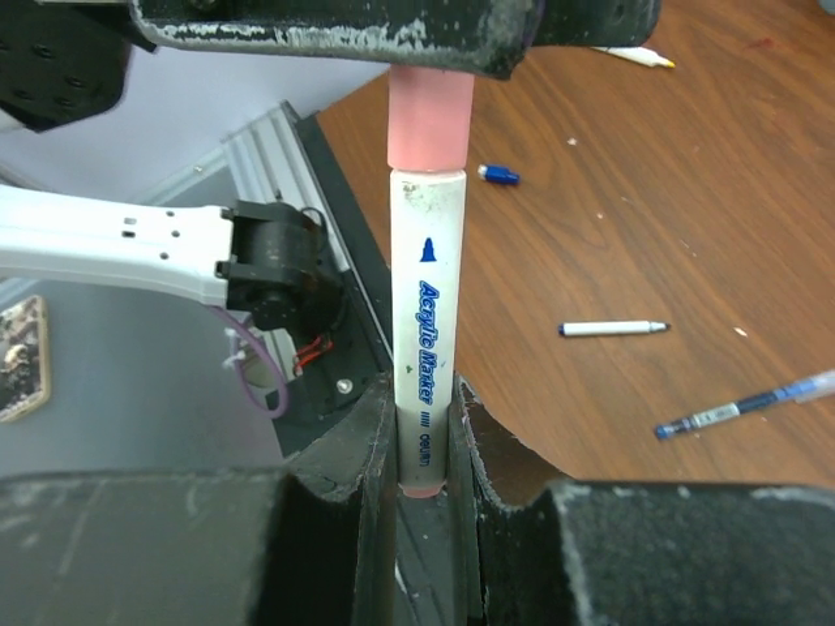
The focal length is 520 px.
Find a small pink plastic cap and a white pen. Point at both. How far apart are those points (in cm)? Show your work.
Small pink plastic cap: pixel (431, 101), depth ≈ 8.1 cm
White pen: pixel (576, 329), depth ≈ 42.8 cm
Difference in the image plane ≈ 13.0 cm
Depth difference = 42.8 − 8.1 = 34.7 cm
Total distance = √(difference in the image plane² + depth difference²) = √(13.0² + 34.7²) = 37.1 cm
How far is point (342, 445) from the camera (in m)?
0.090
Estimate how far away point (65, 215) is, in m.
0.330
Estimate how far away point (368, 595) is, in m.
0.066
